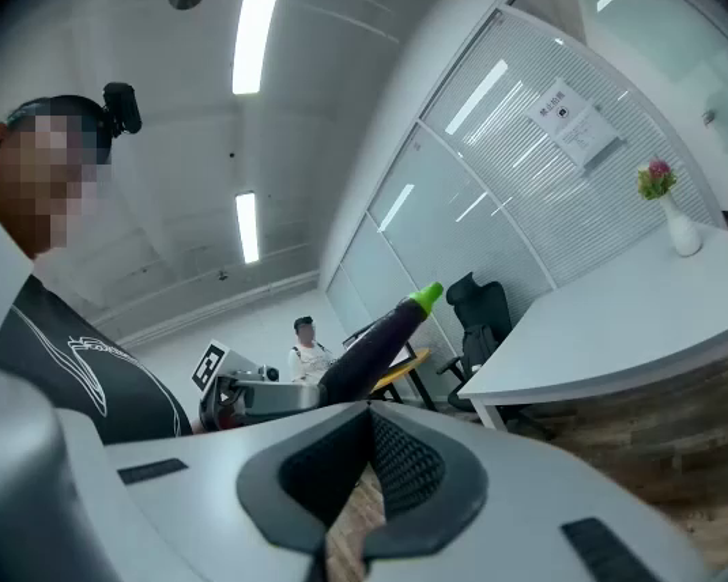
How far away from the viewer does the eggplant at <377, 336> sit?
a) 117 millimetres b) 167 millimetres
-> b
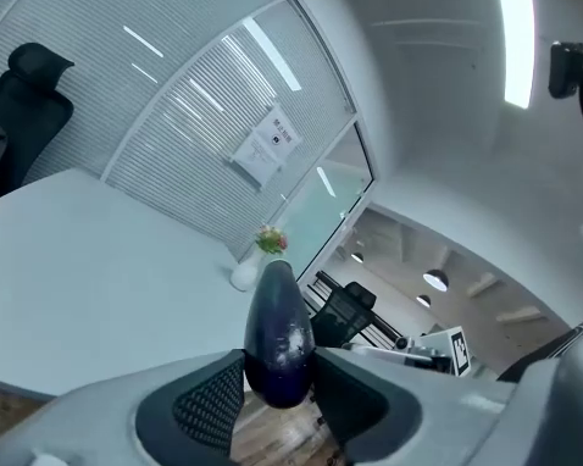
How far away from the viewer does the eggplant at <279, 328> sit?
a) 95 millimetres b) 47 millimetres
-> a
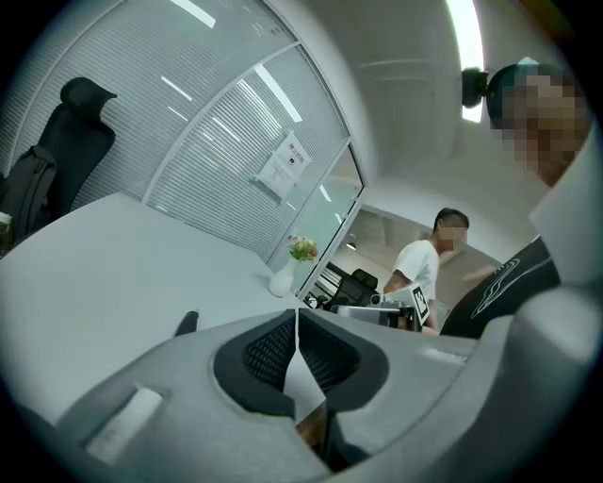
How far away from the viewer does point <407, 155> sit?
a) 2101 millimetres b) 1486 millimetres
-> a
